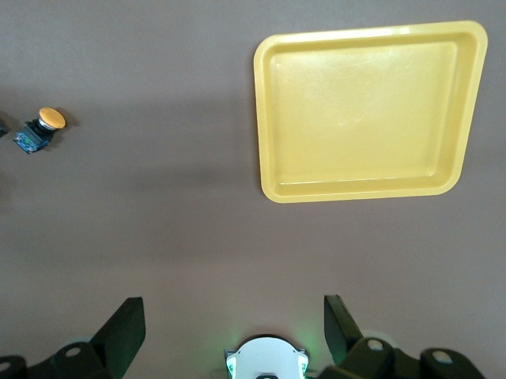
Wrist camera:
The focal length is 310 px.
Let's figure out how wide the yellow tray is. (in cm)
32.8 cm
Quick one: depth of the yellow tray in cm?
49.3 cm
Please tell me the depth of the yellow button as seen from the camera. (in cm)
47.8 cm
